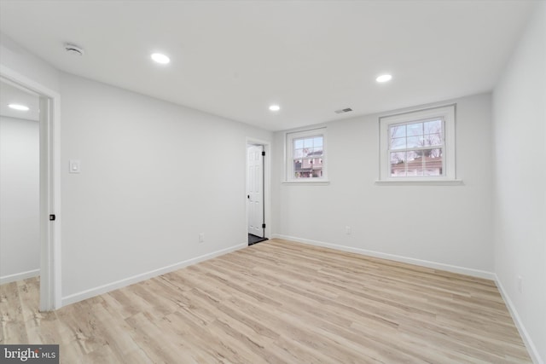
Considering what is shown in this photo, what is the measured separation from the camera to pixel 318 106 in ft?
11.5

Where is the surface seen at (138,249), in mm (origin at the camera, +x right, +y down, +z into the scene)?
(-1762, 884, 2938)

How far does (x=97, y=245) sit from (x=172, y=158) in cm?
141

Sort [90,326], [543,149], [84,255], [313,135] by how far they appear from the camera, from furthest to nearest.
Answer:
[313,135] > [84,255] > [90,326] > [543,149]

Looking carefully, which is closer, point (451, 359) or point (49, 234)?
point (451, 359)

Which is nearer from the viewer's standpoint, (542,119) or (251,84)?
(542,119)

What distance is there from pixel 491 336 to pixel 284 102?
331 centimetres

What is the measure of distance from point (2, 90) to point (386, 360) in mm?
4348

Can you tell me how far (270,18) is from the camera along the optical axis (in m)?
1.60

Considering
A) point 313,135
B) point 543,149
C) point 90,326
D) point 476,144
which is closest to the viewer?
point 543,149

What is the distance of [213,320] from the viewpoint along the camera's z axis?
2105mm

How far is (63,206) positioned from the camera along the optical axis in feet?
7.64

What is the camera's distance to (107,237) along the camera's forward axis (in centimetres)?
266

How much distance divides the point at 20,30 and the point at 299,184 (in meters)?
4.20

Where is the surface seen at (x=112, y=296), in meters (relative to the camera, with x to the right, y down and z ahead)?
(-1.82, 1.30, 2.54)

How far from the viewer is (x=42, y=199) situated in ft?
7.33

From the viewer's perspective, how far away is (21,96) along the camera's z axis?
2.52m

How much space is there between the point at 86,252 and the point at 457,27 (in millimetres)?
4069

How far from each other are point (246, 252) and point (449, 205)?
3311 millimetres

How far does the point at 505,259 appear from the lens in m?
2.38

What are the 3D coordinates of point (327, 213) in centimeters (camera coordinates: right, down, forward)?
(107, 62, 443)

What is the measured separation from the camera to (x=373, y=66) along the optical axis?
7.53 ft
